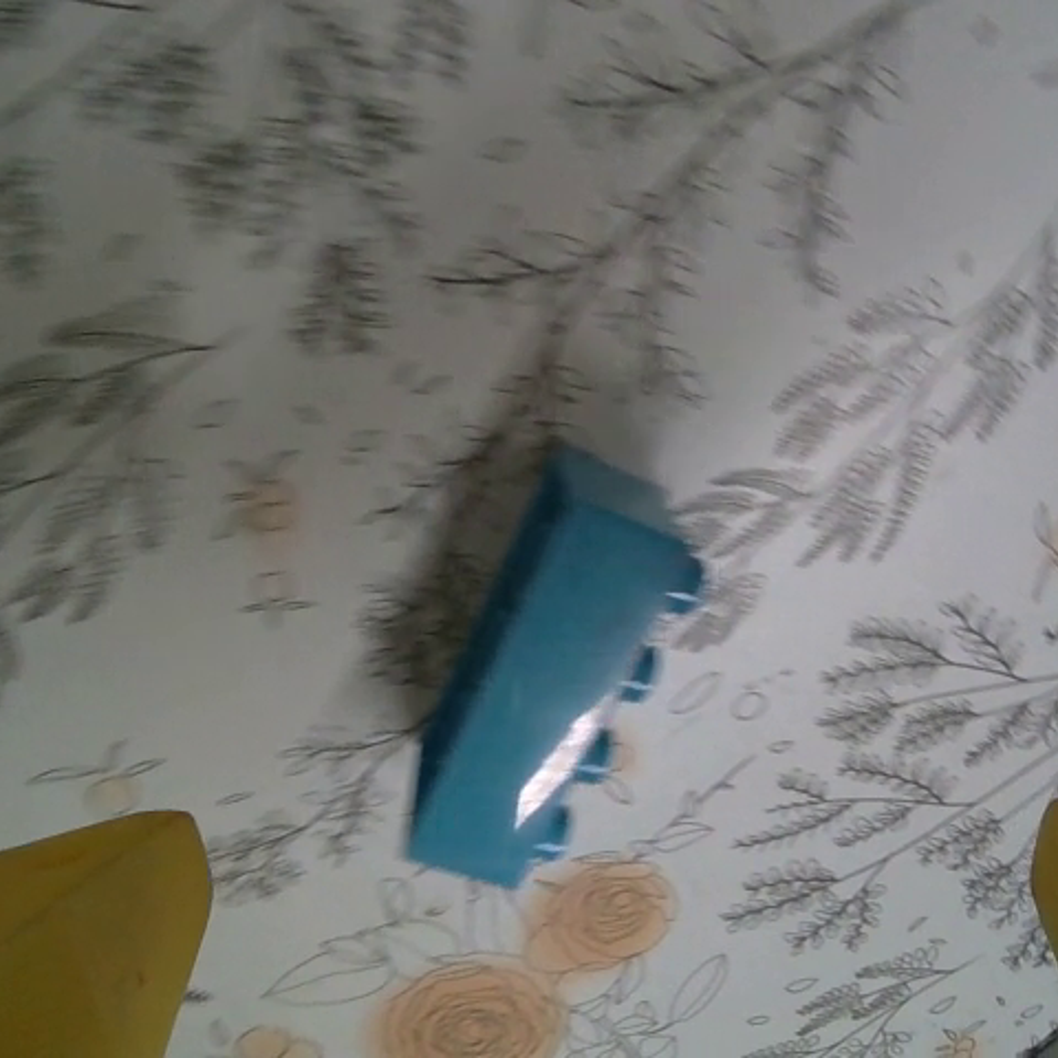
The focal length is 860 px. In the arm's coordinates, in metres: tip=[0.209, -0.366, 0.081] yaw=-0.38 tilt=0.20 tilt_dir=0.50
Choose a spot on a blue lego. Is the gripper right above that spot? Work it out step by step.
Blue lego: pixel (598, 563)
Spot straight below the gripper: (587, 700)
Error right in the image ≈ 0.002 m
Error up in the image ≈ 0.021 m
Image right, in the arm's axes = (cos(yaw), sin(yaw)) = (cos(-0.38), sin(-0.38)) = (0.929, -0.371)
Image up, in the arm's axes = (-sin(yaw), cos(yaw)) = (0.371, 0.929)
Move = error right × image right + error up × image up = 0.002 × (0.929, -0.371) + 0.021 × (0.371, 0.929) = (0.010, 0.019) m
New position = tip + move = (0.209, -0.366) + (0.010, 0.019) = (0.219, -0.347) m
Distance to move = √(0.010² + 0.019²) = 0.021 m
Lined up (within 0.02 m)? 0.021 ≥ 0.02, so no
